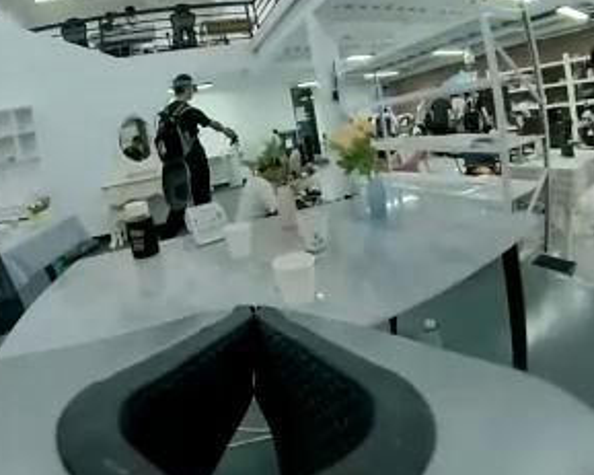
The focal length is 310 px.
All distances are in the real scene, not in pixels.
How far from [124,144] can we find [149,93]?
0.750 metres

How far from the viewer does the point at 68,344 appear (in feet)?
1.515

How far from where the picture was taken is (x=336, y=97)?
3.232 meters

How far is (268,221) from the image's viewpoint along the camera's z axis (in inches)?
41.63

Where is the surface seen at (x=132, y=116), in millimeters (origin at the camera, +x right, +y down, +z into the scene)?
(-2035, -1434, 3289)

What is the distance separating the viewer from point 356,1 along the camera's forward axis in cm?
320.9

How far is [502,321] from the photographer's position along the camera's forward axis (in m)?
1.470

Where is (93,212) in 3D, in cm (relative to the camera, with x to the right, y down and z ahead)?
(-237.7, -19.4, 321.3)

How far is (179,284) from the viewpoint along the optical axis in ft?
2.203

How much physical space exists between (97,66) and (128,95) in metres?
0.549

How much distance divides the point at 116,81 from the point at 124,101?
29.5 cm

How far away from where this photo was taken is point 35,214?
1.355 meters

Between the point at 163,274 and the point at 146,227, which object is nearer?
the point at 163,274

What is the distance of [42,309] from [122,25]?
18.138ft

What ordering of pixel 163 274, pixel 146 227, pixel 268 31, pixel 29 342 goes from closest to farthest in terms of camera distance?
pixel 29 342
pixel 163 274
pixel 146 227
pixel 268 31

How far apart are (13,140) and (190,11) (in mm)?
3703

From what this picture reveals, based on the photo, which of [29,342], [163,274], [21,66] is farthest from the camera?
[21,66]

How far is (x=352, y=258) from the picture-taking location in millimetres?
696

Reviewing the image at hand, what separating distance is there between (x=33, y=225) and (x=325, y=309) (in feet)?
5.298

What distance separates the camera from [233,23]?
465.6 centimetres

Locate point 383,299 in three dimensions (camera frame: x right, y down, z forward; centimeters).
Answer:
(14.2, 10.4, 52.5)

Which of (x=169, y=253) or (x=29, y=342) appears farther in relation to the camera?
(x=169, y=253)

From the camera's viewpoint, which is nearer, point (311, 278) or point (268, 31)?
point (311, 278)
